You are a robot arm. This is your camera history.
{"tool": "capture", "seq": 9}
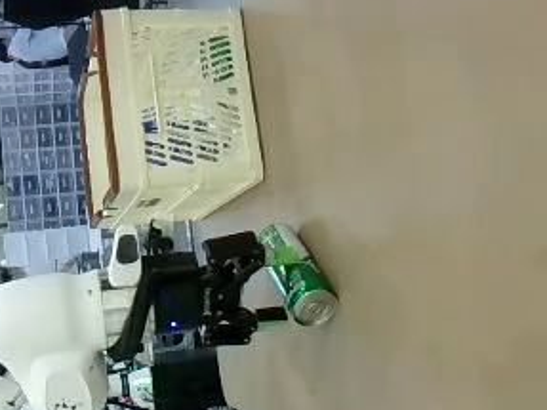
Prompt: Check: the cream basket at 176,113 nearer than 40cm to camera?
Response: No.

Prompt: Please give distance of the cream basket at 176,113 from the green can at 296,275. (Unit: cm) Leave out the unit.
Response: 29.6

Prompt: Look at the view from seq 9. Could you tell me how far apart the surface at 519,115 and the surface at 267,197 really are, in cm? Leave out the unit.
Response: 50.7

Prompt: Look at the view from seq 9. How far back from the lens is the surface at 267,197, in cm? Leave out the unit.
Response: 91.9

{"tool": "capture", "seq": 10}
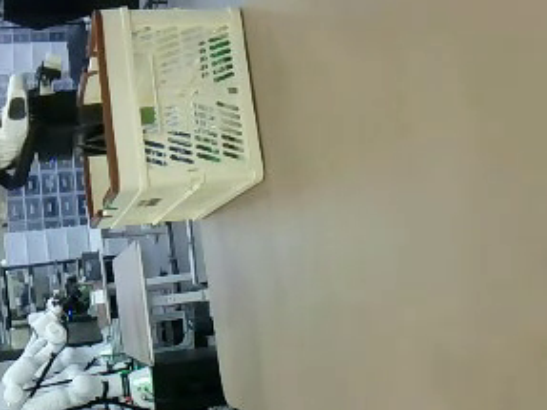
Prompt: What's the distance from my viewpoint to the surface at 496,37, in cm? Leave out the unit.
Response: 45.5

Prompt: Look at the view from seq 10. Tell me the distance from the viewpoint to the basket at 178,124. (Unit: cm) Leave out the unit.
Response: 89.6

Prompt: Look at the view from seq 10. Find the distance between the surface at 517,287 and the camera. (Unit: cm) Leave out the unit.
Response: 45.9

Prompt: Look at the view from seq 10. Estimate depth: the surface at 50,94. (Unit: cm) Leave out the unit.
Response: 90.0

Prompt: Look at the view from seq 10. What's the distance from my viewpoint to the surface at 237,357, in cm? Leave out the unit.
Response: 112.2

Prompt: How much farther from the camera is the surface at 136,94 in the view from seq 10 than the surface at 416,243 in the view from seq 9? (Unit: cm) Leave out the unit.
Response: 29.4

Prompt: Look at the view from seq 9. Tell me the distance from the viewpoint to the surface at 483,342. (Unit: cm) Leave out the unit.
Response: 50.0

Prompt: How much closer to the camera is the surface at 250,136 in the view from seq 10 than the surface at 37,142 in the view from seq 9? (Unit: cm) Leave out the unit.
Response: 439.1

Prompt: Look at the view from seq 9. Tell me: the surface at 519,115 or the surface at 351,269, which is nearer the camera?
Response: surface at 519,115

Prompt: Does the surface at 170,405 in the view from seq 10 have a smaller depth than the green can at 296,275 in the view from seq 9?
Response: No.

